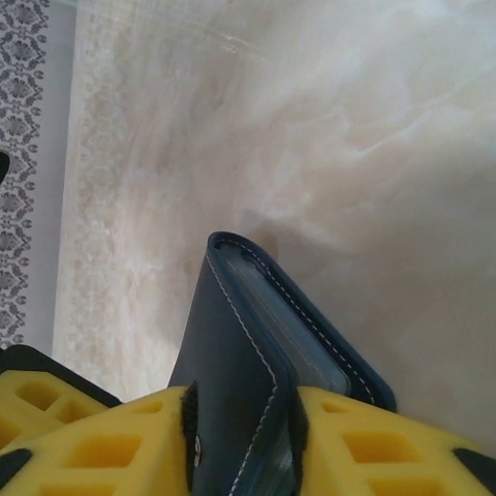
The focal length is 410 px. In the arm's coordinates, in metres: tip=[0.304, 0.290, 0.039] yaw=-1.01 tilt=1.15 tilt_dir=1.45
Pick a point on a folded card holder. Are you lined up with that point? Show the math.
Folded card holder: at (241, 341)
Going straight down, the gripper lands at: (253, 404)
Error right in the image ≈ -0.009 m
Error up in the image ≈ 0.014 m
Image right, in the arm's axes = (cos(yaw), sin(yaw)) = (cos(-1.01), sin(-1.01)) = (0.532, -0.847)
Image up, in the arm's axes = (-sin(yaw), cos(yaw)) = (0.847, 0.532)
Move = error right × image right + error up × image up = -0.009 × (0.532, -0.847) + 0.014 × (0.847, 0.532) = (0.007, 0.015) m
New position = tip + move = (0.304, 0.290) + (0.007, 0.015) = (0.311, 0.305) m
Distance to move = √(0.007² + 0.015²) = 0.017 m
Lined up (within 0.02 m)? 0.017 < 0.02, so yes
